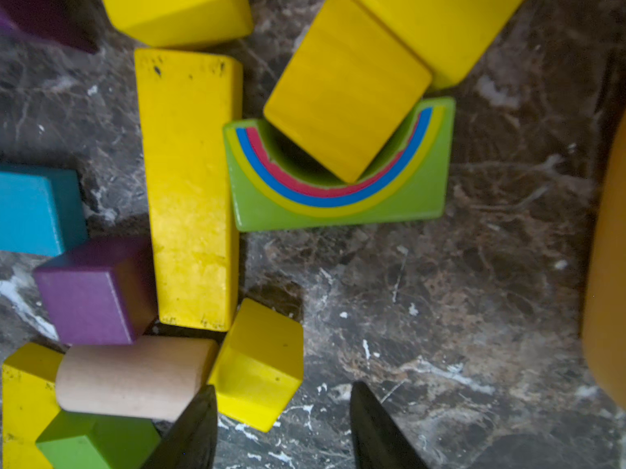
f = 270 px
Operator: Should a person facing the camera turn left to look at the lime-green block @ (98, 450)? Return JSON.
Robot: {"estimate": "no"}
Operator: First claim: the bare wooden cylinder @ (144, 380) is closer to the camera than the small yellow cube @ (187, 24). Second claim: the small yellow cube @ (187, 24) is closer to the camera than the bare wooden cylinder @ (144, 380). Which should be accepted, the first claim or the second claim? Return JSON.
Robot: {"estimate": "the second claim"}
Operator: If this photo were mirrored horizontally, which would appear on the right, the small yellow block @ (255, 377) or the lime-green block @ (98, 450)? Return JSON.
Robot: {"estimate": "the lime-green block"}
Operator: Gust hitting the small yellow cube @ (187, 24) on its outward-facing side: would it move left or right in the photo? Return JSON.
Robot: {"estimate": "right"}
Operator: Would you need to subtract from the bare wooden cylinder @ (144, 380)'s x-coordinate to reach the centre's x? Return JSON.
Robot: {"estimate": "no"}
